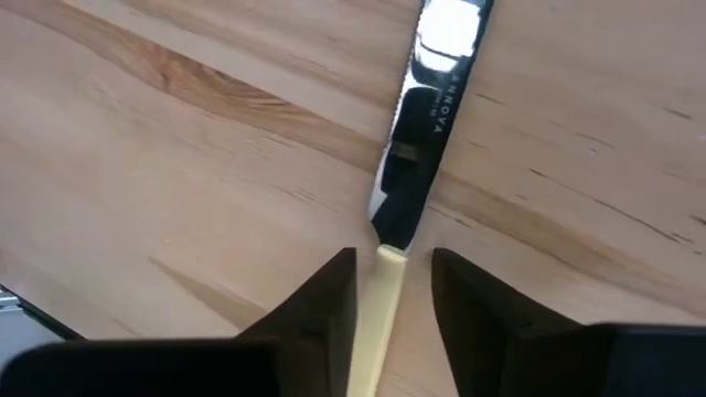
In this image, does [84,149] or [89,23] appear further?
[84,149]

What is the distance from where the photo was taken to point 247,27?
3.00 inches

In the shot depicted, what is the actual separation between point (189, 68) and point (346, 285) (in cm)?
6.4

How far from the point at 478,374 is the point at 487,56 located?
6.1cm

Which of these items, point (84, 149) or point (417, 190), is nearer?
point (417, 190)

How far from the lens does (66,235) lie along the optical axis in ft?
0.45

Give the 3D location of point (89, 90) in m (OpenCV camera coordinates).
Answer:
(-0.078, -0.031, 0.102)

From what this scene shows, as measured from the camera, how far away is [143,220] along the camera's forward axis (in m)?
0.12

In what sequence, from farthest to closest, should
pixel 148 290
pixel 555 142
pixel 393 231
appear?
pixel 148 290 > pixel 393 231 > pixel 555 142

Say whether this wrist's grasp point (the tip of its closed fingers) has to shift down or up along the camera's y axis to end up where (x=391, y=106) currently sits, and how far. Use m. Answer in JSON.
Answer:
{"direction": "up", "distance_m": 0.038}

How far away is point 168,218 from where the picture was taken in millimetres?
113

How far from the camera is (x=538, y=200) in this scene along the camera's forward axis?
0.07m

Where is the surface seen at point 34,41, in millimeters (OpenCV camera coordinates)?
(-93, -45, 101)

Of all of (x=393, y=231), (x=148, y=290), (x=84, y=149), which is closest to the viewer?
(x=393, y=231)

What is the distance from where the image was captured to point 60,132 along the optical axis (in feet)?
0.37

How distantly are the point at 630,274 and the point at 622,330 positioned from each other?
0.04 meters

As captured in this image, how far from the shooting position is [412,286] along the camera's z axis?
9.0 cm

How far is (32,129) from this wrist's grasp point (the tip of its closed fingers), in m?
0.13

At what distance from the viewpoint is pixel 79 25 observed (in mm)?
93

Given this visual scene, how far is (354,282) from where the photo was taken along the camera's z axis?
8.7cm

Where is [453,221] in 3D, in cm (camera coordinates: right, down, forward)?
(2.0, 0.5, 7.8)

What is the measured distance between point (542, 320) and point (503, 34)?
50mm

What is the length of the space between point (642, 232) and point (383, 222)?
2.00 inches

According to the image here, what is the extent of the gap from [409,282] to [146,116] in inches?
3.34

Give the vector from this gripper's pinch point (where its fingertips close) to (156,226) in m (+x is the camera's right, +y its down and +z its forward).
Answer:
(-0.078, -0.010, 0.008)

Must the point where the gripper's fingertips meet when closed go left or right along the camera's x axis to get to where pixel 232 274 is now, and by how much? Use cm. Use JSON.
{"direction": "left", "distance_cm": 5.1}

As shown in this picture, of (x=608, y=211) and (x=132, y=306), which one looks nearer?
(x=608, y=211)
